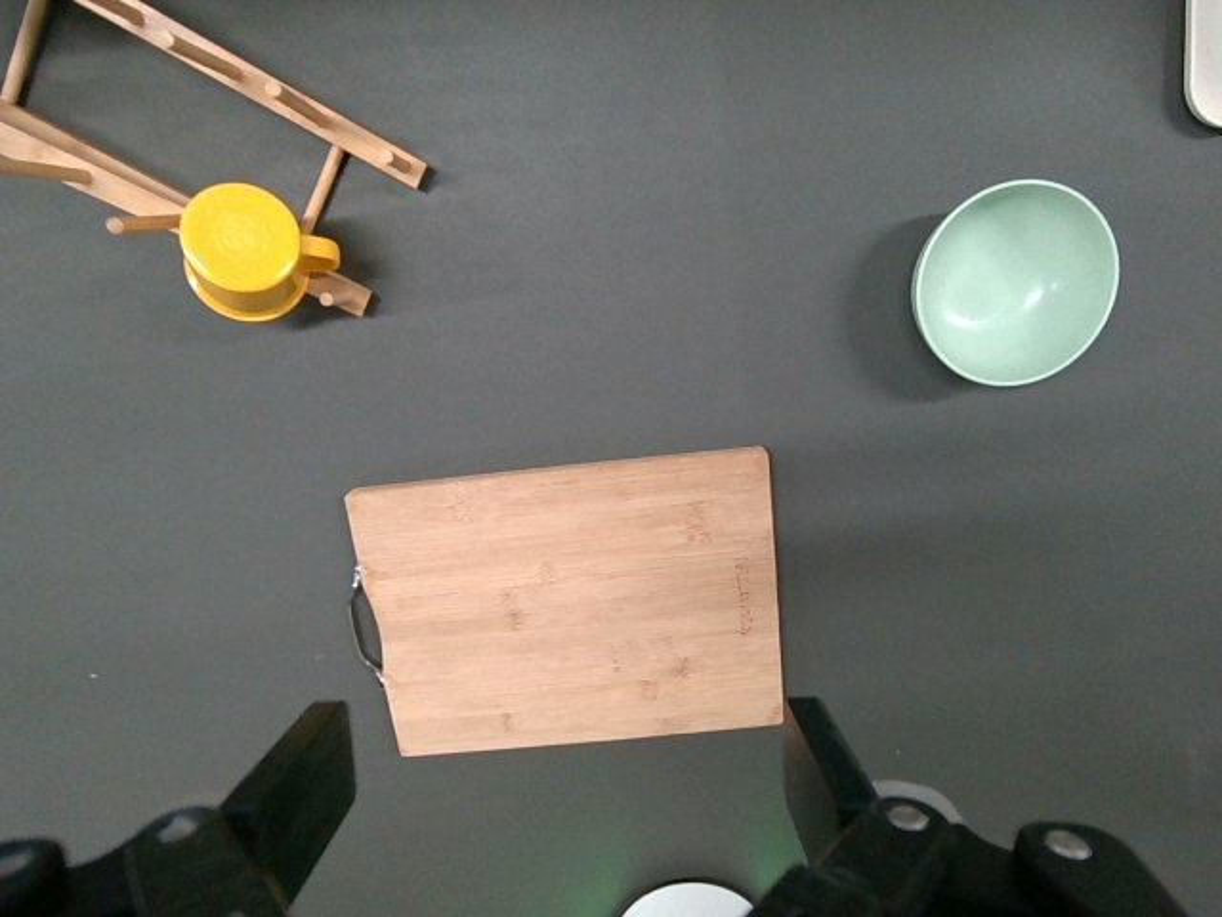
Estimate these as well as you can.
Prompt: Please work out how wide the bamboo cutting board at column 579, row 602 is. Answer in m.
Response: 0.324 m

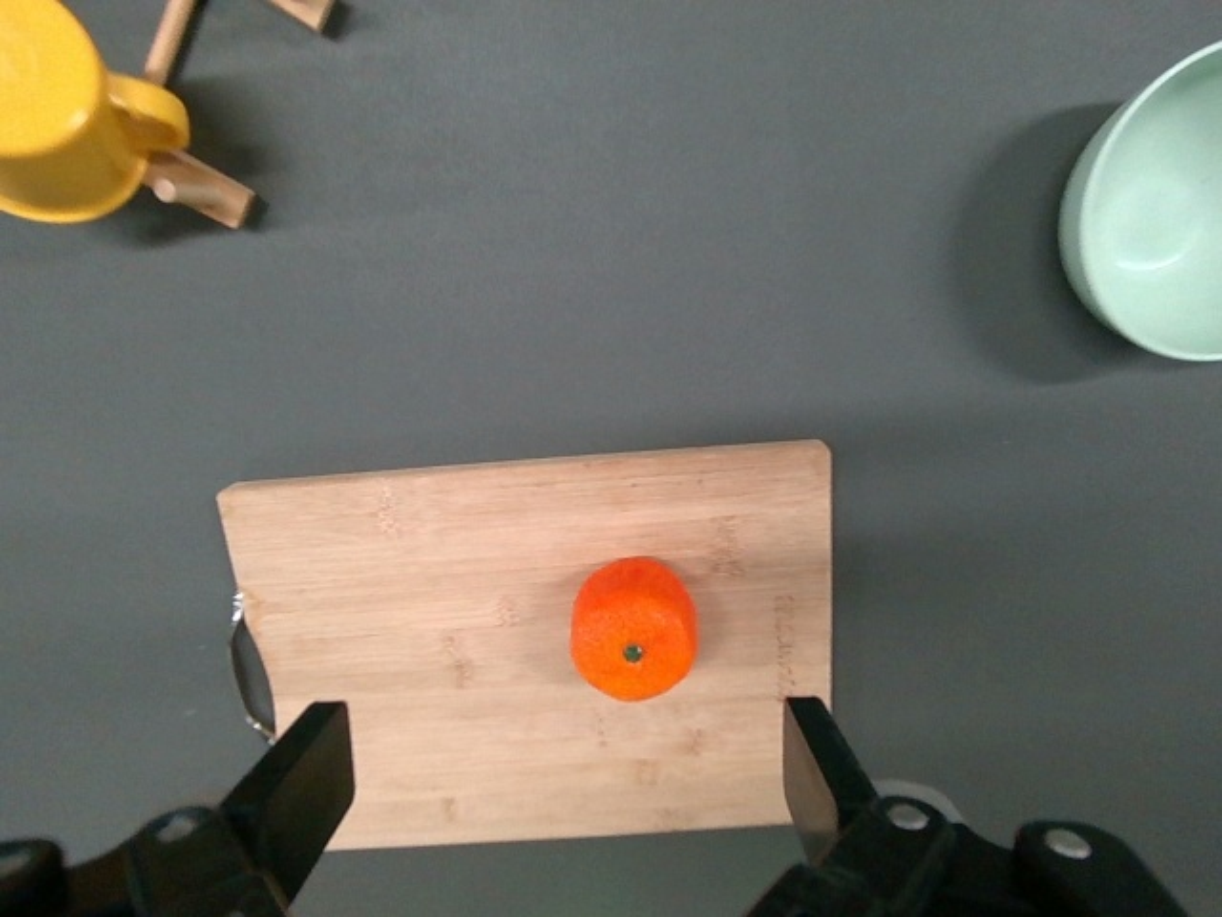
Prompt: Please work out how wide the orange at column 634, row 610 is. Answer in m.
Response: 0.061 m

